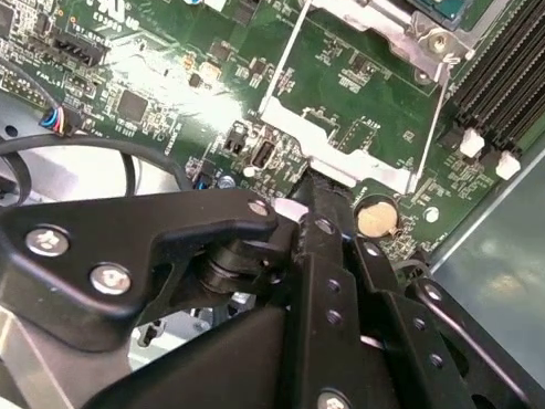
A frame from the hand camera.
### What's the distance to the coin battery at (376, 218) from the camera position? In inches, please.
8.2 inches

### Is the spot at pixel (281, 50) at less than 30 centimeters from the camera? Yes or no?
yes

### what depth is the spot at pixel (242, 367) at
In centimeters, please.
6.9 centimeters

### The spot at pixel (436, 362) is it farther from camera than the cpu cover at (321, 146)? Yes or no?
no

